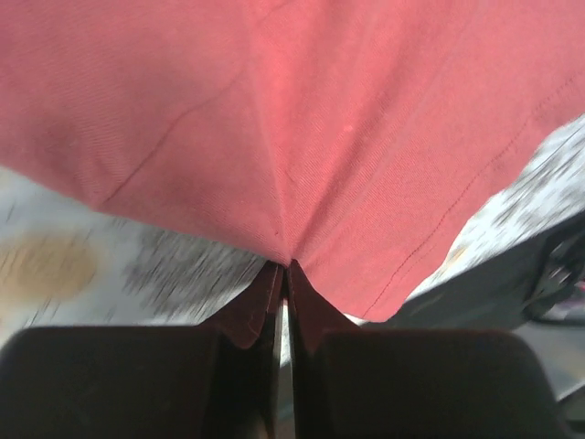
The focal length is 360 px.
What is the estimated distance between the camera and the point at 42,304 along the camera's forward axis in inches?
4.70

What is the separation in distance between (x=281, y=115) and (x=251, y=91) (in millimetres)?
14

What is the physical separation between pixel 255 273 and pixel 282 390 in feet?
0.168

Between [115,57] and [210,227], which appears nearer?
[115,57]

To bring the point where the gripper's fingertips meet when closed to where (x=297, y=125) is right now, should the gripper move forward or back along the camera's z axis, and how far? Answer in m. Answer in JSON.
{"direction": "back", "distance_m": 0.029}

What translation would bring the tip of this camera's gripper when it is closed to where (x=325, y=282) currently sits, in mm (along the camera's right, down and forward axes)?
(21, 10, 23)

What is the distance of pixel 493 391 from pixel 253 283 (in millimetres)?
85

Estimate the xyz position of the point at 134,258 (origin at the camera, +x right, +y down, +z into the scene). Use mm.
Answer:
(-52, 12, 123)

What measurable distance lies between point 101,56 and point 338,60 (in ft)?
0.225

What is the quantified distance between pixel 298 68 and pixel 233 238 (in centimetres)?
6.0

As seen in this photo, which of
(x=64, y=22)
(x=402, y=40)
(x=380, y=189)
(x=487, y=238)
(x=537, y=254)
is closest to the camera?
(x=64, y=22)

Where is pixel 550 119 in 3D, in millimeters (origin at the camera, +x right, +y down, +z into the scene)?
(124, -48, 166)

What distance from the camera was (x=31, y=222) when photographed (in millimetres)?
103

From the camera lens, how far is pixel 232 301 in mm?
96

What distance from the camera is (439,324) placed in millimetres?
251

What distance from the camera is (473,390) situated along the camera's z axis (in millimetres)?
30

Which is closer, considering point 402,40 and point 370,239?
point 402,40

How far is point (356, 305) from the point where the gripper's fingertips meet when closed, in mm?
66

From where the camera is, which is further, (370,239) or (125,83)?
(370,239)

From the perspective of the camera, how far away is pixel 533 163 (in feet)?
0.607

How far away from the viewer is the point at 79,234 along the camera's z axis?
111 millimetres

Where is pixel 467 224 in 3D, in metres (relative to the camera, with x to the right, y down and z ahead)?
(0.099, 0.001, 0.193)

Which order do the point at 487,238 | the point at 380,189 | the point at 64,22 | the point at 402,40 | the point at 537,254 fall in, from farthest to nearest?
the point at 537,254 → the point at 487,238 → the point at 380,189 → the point at 402,40 → the point at 64,22

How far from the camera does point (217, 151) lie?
110 millimetres

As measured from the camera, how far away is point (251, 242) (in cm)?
13.0

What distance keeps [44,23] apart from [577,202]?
289 millimetres

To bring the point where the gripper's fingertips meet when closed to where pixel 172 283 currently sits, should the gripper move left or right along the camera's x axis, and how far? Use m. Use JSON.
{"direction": "left", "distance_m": 0.042}
